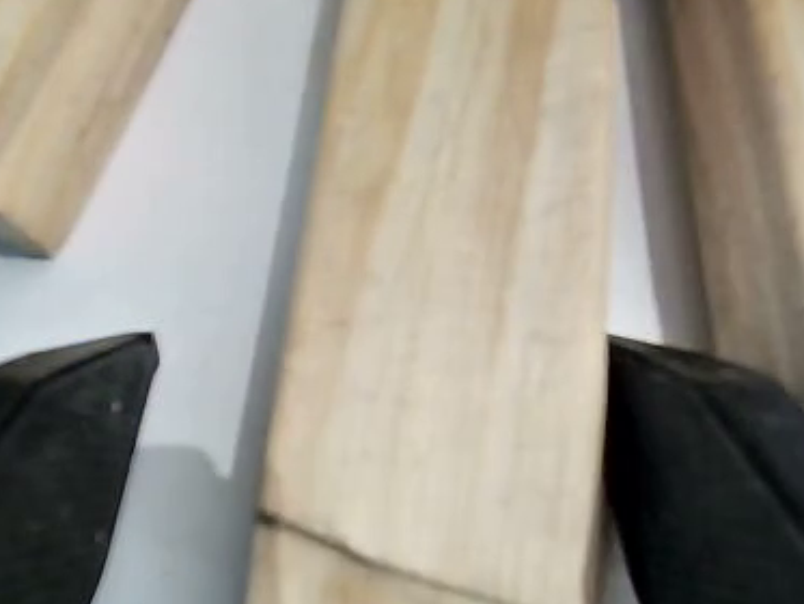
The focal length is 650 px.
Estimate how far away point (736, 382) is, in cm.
7.1
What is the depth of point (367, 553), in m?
0.07
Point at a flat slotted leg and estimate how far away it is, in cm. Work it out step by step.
Location: (458, 257)
Edge pixels: (296, 287), (604, 322)
Size in the image = √((604 - 296)² + (322 - 287)²) = 310 px
Physical size ≈ 4.1 cm
Depth = focal length × physical size / size in the image = 650 × 4.1 / 310 = 8.6 cm
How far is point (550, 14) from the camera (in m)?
0.10
